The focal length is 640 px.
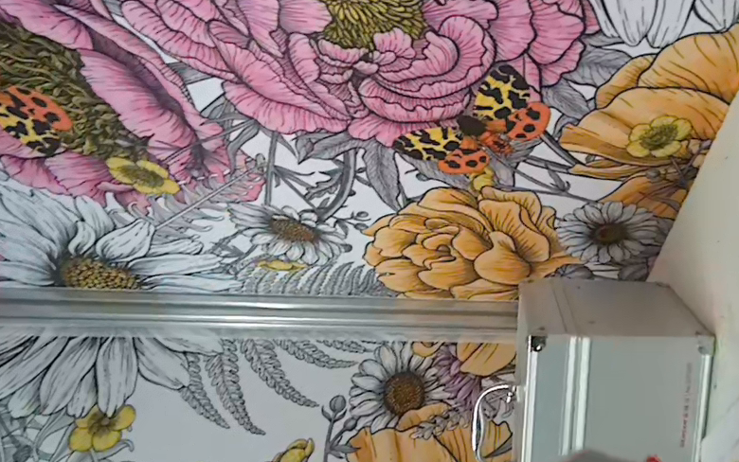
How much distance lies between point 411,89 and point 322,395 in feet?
1.433

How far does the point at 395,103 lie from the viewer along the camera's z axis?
22.88 inches

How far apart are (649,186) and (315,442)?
1.627 feet

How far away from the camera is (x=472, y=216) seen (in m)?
0.705

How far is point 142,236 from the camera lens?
2.732 ft

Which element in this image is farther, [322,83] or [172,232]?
[172,232]

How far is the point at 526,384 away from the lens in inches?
20.23

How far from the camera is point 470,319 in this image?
864mm

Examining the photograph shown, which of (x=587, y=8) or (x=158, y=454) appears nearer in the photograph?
(x=587, y=8)

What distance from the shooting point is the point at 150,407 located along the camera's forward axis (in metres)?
0.890

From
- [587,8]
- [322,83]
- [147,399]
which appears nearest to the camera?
[587,8]

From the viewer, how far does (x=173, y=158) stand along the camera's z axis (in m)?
0.704

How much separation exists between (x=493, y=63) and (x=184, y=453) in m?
0.587

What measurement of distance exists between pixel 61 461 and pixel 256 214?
363 mm

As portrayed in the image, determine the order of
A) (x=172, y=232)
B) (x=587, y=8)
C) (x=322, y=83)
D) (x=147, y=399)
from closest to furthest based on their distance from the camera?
(x=587, y=8) → (x=322, y=83) → (x=172, y=232) → (x=147, y=399)

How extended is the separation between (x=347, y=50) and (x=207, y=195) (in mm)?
269

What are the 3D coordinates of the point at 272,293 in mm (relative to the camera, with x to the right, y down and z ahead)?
(-113, 77, 913)

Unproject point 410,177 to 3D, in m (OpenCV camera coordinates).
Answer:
(0.047, -0.051, 0.664)

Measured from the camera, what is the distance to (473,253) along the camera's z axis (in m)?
0.769

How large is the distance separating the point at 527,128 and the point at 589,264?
245 mm

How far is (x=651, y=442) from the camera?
505 mm

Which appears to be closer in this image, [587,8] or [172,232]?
[587,8]

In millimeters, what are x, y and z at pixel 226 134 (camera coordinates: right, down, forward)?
(-122, -84, 661)
